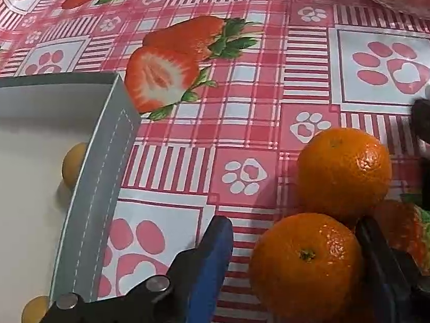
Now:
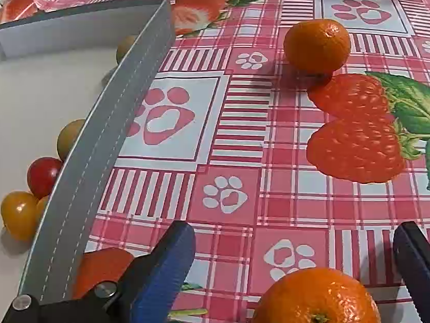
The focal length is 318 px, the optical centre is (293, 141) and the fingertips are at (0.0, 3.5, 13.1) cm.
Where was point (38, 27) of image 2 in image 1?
out of view
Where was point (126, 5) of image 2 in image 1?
[70, 80]
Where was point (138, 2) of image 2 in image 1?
[85, 75]
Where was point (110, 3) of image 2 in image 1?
[50, 74]
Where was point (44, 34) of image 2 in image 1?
out of view
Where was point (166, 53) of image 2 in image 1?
[130, 150]
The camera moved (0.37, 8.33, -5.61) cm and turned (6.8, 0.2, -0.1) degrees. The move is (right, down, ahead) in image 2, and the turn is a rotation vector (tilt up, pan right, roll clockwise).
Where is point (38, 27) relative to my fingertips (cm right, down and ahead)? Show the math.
Match in image 1: out of view, so can't triangulate
Estimated depth ~ 19.6 cm
Right of the camera ~ -22.2 cm
Down from the camera ~ -9.9 cm
Offset = (right, down, depth) - fingertips = (-22.2, -9.9, 19.6) - (0.0, 3.5, 13.1) = (-22.2, -13.4, 6.5) cm
Between the fingers? no
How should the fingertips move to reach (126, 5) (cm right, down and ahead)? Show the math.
Match in image 1: (70, 80)
Lens distortion: too large to triangulate
Estimated depth ~ 19.1 cm
Right of the camera ~ -12.0 cm
Down from the camera ~ -9.8 cm
Offset = (right, down, depth) - fingertips = (-12.0, -9.8, 19.1) - (0.0, 3.5, 13.1) = (-12.0, -13.3, 6.0) cm
Between the fingers? no
